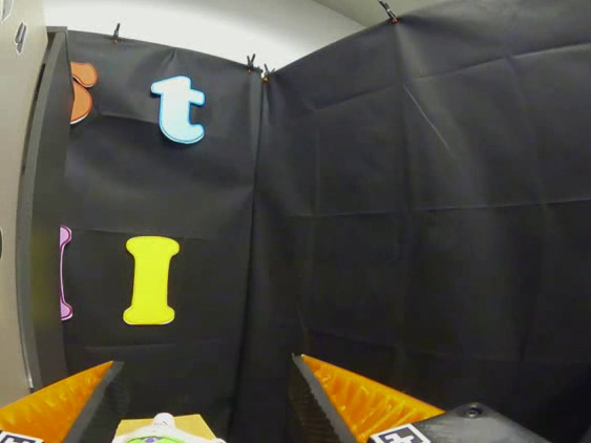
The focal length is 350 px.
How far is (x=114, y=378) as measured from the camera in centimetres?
11.6

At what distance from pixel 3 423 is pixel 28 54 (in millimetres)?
454

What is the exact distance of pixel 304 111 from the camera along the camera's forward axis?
1103mm

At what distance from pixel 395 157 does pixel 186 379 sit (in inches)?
42.48

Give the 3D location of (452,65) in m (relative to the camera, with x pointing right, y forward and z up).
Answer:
(0.423, 0.698, 0.416)

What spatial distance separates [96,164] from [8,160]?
2.066 feet

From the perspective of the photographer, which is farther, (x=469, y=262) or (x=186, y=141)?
(x=186, y=141)

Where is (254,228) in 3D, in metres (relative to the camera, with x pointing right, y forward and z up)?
(-0.151, 1.249, -0.029)

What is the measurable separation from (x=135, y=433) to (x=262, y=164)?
1.078 meters

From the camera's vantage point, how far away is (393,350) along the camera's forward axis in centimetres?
78.1

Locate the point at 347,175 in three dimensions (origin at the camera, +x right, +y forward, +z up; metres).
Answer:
(0.154, 0.955, 0.144)

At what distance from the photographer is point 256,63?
136.1 centimetres

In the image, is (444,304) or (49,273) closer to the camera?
(49,273)

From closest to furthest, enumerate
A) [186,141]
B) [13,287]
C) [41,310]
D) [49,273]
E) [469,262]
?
1. [13,287]
2. [41,310]
3. [49,273]
4. [469,262]
5. [186,141]

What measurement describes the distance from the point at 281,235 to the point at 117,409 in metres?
1.036

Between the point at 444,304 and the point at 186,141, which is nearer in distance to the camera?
the point at 444,304

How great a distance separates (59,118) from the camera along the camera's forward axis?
1.554ft

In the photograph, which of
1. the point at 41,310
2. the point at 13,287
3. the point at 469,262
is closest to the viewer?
the point at 13,287

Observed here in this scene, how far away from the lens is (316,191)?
1.044m

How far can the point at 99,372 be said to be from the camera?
0.386ft

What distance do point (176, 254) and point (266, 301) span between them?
36.8 centimetres

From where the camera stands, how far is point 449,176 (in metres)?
0.725

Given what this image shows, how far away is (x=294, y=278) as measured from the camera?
1.077 metres
